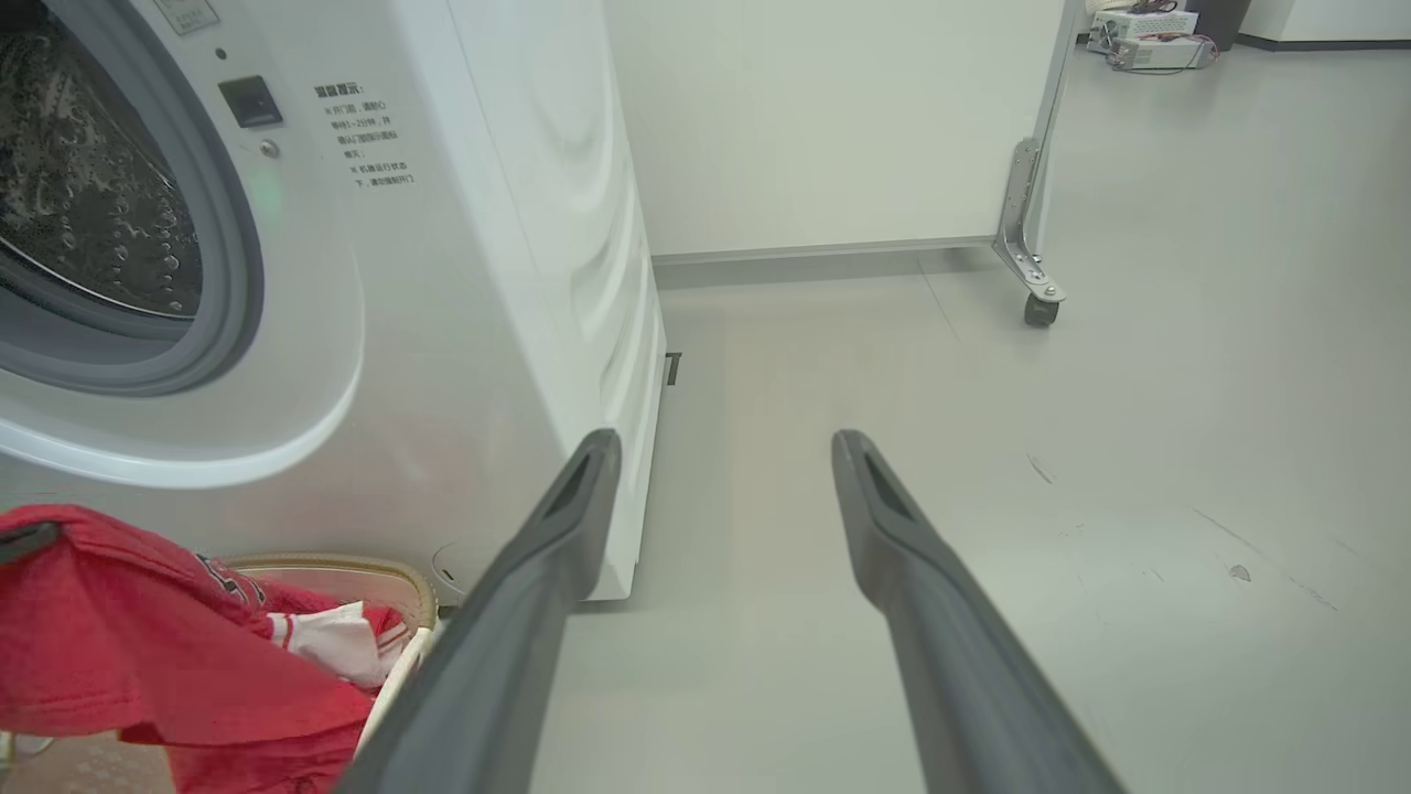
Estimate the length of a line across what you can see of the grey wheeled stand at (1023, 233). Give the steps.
Real size ≈ 25.1 cm
Opposite edges: (1012, 164), (1038, 327)
Size in pixels = sqrt((1038 - 1012)^2 + (327 - 164)^2) = 165 px
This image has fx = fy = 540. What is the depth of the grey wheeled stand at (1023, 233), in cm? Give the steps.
Depth = focal length * real size / size in pixels = 540 * 25.1 / 165 = 82.1 cm
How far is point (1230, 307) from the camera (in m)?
0.793
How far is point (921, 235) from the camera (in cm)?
89.2
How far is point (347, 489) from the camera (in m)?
0.394
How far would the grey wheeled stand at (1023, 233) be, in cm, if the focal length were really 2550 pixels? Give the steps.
Depth = focal length * real size / size in pixels = 2550 * 25.1 / 165 = 387.9 cm
